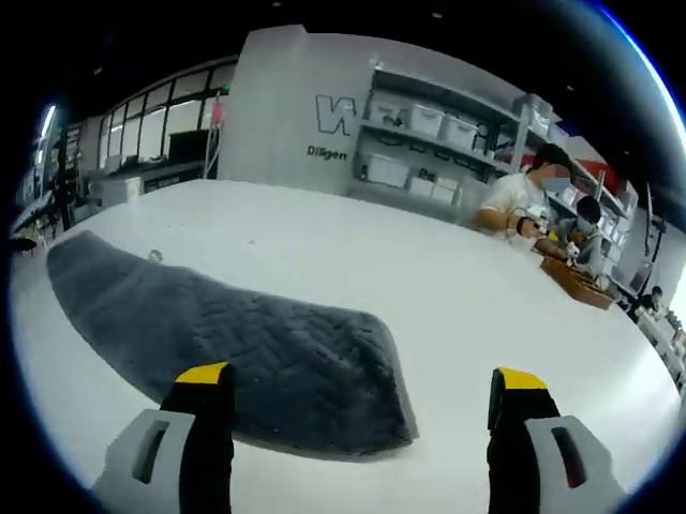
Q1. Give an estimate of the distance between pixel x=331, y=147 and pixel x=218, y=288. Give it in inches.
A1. 98.4 in

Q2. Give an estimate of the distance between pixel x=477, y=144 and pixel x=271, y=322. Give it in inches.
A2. 113.3 in

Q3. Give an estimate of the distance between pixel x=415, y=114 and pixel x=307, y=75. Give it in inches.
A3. 56.4 in

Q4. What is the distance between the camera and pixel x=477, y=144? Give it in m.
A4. 2.116 m

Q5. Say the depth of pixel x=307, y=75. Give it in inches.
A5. 73.3 in

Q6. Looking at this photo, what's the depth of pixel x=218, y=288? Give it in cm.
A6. 23.1 cm

